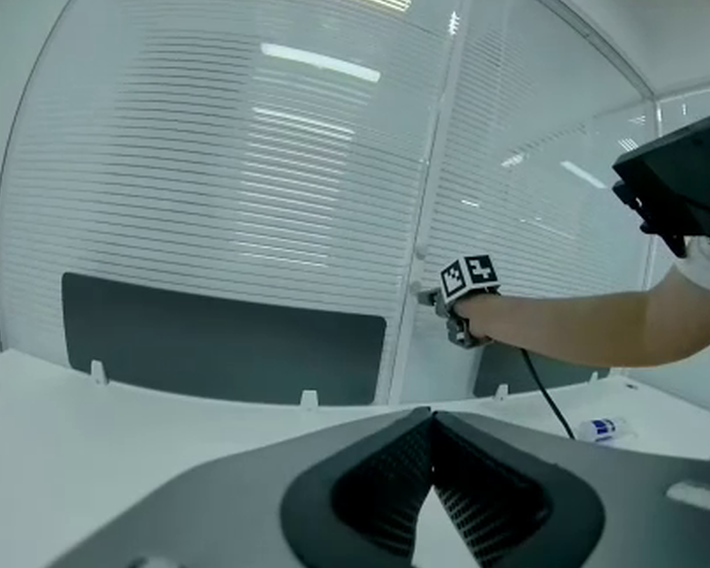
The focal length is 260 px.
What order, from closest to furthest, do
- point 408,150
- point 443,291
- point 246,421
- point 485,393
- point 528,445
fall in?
point 528,445
point 443,291
point 246,421
point 408,150
point 485,393

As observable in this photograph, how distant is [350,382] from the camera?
0.64 meters

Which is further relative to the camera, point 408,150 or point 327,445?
point 408,150

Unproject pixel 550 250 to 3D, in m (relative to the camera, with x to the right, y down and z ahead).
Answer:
(0.645, -0.116, 0.720)

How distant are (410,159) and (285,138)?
0.31 meters

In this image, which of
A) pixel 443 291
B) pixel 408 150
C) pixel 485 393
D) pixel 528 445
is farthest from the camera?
pixel 485 393

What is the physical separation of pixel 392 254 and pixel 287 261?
251mm

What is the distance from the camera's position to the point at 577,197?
0.71 metres

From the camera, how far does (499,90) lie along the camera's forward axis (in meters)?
0.63

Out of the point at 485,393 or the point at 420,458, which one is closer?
the point at 420,458

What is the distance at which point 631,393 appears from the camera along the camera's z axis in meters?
0.66

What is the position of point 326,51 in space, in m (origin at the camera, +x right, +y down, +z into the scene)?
(-0.108, -0.580, 0.562)

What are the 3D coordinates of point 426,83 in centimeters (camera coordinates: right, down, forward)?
(16.3, -55.0, 60.3)

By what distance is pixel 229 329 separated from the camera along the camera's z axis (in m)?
0.58

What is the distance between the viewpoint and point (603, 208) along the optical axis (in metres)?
0.74

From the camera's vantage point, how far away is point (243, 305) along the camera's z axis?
581 millimetres

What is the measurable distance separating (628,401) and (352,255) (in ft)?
3.74

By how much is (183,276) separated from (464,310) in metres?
0.61

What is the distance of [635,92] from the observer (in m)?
0.70

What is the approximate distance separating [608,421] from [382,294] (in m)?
0.71

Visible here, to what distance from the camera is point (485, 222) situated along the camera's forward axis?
678mm

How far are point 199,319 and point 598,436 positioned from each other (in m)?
0.99

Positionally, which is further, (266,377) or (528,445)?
(266,377)
